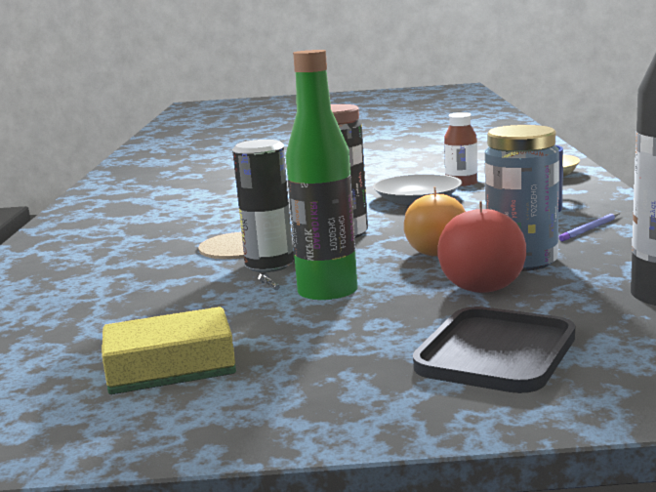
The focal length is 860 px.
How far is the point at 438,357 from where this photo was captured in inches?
26.65

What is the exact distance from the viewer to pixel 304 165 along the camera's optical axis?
78.9 cm

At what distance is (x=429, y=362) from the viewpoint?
65.2cm

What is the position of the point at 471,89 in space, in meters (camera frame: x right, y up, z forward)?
(0.365, 0.397, 2.167)

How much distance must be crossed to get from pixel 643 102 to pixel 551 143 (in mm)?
125

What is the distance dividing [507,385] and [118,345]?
29.6 cm

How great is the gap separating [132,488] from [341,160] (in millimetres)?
365

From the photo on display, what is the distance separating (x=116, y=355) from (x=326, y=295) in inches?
9.14

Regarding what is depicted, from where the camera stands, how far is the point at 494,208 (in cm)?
85.4

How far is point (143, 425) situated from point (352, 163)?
45.3 centimetres

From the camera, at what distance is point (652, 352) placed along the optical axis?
66.2 centimetres

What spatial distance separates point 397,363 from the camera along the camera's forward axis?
68.0 centimetres

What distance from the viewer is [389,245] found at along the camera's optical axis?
0.975m

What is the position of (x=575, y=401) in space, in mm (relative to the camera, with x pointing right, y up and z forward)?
(174, -110, 599)

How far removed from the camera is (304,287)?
2.729 feet

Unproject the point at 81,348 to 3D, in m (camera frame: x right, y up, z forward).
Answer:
(-0.214, -0.089, 0.759)

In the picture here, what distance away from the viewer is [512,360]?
2.170 ft
